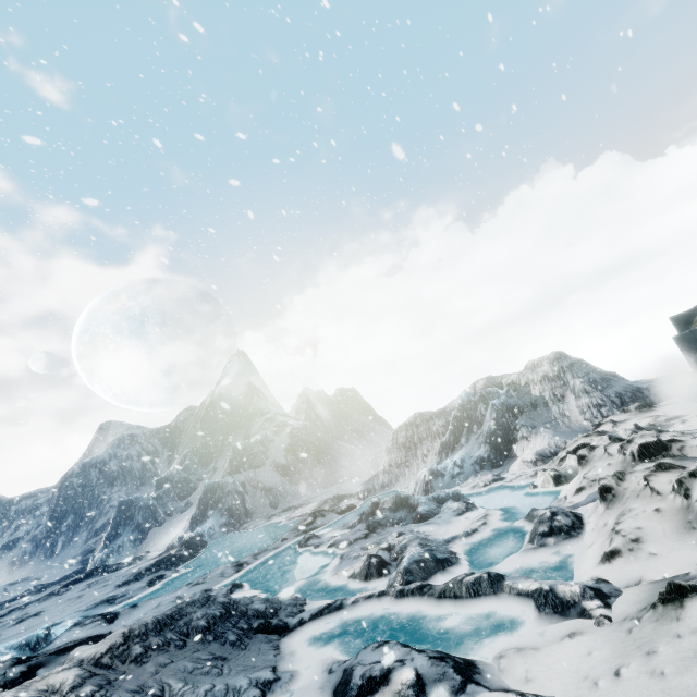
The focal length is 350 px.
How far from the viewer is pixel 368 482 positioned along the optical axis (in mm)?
29594

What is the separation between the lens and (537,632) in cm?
565

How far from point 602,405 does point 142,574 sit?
1266 inches

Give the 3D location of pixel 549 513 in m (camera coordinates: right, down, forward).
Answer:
(5.35, 4.39, 9.28)

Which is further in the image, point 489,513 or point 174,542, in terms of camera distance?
point 174,542

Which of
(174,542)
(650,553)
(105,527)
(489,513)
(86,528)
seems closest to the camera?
(650,553)

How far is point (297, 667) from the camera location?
7.05m

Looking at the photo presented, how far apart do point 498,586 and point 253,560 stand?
593 inches

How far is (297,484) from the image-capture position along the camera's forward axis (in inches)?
1813

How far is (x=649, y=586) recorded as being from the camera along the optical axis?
17.9ft

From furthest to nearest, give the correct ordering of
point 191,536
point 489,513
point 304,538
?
point 191,536
point 304,538
point 489,513

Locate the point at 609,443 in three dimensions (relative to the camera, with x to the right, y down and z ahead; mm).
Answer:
(9051, 3307, 12094)

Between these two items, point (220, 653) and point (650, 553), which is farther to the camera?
point (220, 653)

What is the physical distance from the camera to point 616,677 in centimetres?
386

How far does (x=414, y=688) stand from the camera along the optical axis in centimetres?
480

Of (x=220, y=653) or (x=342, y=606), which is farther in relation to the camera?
(x=342, y=606)

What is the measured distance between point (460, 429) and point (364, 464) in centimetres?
3042

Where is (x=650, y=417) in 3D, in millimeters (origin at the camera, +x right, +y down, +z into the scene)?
(12628, 2890, 14562)

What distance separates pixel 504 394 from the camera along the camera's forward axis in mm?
25312

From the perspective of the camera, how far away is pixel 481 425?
24281 millimetres

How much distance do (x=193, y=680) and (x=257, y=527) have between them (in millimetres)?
29204

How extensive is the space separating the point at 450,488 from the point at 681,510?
1421cm

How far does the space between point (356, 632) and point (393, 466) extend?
22462mm
